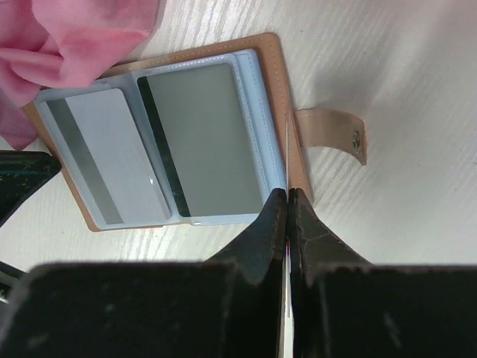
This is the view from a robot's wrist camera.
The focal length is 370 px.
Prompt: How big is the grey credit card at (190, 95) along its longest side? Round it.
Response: 8 centimeters

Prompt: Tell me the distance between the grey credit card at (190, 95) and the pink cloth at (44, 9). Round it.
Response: 8 centimeters

